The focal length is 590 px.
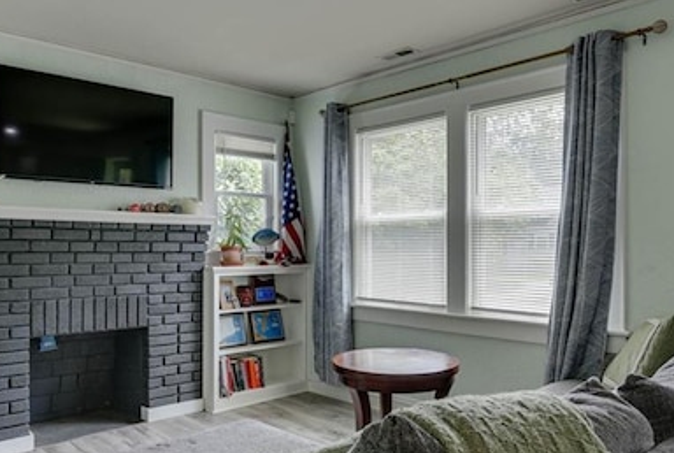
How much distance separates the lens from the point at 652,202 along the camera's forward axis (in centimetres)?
322

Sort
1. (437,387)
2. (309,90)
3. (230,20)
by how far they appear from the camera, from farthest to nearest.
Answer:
(309,90), (230,20), (437,387)

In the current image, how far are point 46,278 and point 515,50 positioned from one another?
314cm

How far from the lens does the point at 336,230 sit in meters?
4.55

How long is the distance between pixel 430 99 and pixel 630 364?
2.16 metres

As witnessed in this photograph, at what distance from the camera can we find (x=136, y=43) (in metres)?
3.68

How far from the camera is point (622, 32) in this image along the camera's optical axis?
11.0ft

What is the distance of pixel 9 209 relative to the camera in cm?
318

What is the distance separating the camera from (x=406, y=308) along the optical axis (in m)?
4.23

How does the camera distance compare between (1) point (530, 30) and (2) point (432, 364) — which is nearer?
(2) point (432, 364)

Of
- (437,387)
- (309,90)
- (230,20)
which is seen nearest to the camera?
(437,387)

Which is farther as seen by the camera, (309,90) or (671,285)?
(309,90)

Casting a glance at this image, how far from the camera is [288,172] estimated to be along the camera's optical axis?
488 centimetres

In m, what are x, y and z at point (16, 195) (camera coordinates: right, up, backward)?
(-1.96, 0.19, -3.44)

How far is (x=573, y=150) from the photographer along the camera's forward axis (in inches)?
132

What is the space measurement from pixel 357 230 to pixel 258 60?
1.45 m

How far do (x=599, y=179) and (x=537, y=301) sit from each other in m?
0.79

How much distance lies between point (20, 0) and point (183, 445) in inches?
96.9

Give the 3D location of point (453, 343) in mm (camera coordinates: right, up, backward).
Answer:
(759, -779, -3955)

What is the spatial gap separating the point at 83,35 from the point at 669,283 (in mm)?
3520

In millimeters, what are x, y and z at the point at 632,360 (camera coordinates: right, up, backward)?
(1301, -606, -2747)

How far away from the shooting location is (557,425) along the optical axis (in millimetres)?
1082

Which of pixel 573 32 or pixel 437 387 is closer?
pixel 437 387
